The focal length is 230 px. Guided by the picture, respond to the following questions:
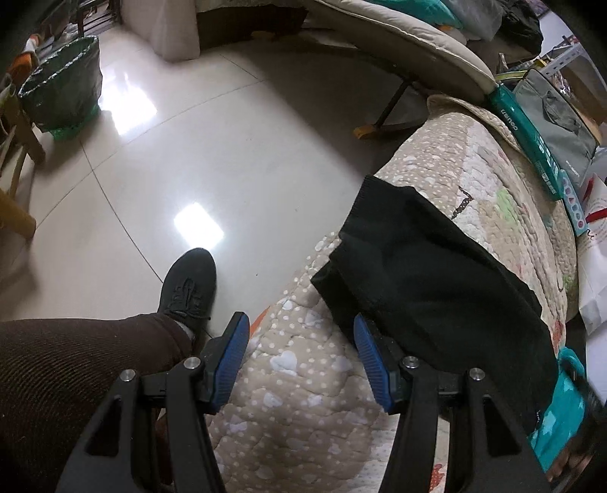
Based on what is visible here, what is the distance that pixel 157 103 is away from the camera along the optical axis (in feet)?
1.593

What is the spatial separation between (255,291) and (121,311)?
0.965ft

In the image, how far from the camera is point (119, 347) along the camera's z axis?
14.4 cm

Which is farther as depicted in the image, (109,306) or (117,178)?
(117,178)

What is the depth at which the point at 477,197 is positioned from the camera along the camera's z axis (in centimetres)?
22.4

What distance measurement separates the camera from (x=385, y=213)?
149mm

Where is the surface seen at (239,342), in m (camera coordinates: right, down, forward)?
(-0.029, 0.041, 0.100)

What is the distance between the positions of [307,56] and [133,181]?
0.904m

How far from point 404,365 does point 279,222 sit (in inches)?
18.67

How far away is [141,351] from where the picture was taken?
0.172 meters

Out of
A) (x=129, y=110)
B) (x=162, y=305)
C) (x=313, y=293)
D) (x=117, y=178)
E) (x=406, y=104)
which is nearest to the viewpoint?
(x=313, y=293)

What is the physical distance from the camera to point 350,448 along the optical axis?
11.0 centimetres

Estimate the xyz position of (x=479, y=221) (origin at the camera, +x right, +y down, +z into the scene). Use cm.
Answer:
(20.3, -3.9, 21.0)

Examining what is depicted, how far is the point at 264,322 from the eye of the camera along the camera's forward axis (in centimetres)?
16.1

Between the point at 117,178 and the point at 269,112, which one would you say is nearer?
the point at 117,178

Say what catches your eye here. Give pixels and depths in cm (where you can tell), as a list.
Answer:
- teal box (531, 140)
- beige quilted bed cover (299, 383): 13.3 cm
- grey bag (558, 117)
- glossy tiled floor (227, 151): 52.2 cm
- black pants (436, 280): 13.2 cm
- green-lined bin (61, 87)

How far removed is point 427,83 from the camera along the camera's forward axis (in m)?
0.422

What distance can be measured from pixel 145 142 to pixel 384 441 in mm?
713
